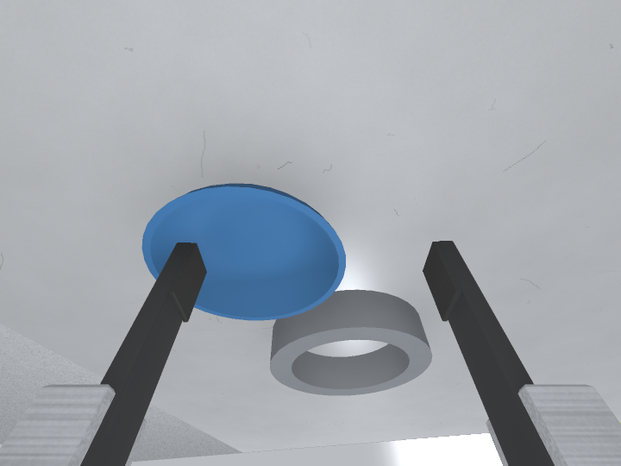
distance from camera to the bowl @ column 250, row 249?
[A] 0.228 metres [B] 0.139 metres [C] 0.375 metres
B
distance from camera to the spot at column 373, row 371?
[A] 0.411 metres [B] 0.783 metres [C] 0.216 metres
C
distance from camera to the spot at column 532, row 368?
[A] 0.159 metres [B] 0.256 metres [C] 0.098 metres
B
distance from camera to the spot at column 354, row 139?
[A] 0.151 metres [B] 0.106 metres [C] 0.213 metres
B
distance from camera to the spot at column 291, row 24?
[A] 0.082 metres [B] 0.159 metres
A
